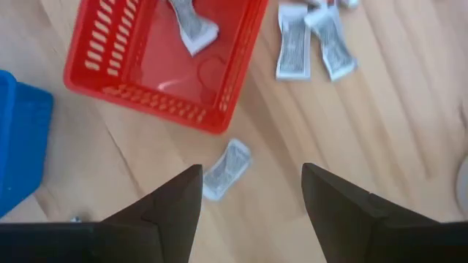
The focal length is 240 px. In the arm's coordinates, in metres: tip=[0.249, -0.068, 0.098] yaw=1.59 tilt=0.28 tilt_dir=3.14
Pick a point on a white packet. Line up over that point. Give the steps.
White packet: at (229, 167)
Going straight down, the gripper lands at: (243, 144)
Offset right in the picture ≈ -0.012 m
Offset up in the picture ≈ -0.022 m
Picture right, in the arm's axes = (cos(yaw), sin(yaw)) = (cos(1.59), sin(1.59)) = (-0.019, 1.000)
Picture up, in the arm's axes = (-sin(yaw), cos(yaw)) = (-1.000, -0.019)
Move = offset right * picture right + offset up * picture up = -0.012 * (-0.019, 1.000) + (-0.022) * (-1.000, -0.019) = (0.022, -0.012) m
New position = tip + move = (0.249, -0.068) + (0.022, -0.012) = (0.271, -0.080) m
Distance to move = sqrt(0.022^2 + (-0.012)^2) = 0.025 m
Lined up already (within 0.02 m)? 0.025 >= 0.02, so no
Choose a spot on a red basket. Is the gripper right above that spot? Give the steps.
Red basket: at (132, 66)
Going straight down, the gripper lands at: (243, 144)
Offset right in the picture ≈ -0.098 m
Offset up in the picture ≈ 0.069 m
Picture right, in the arm's axes = (cos(yaw), sin(yaw)) = (cos(1.59), sin(1.59)) = (-0.019, 1.000)
Picture up, in the arm's axes = (-sin(yaw), cos(yaw)) = (-1.000, -0.019)
Move = offset right * picture right + offset up * picture up = -0.098 * (-0.019, 1.000) + 0.069 * (-1.000, -0.019) = (-0.067, -0.099) m
New position = tip + move = (0.249, -0.068) + (-0.067, -0.099) = (0.182, -0.167) m
Distance to move = sqrt((-0.067)^2 + (-0.099)^2) = 0.120 m
Lined up (within 0.02 m)? 0.120 >= 0.02, so no
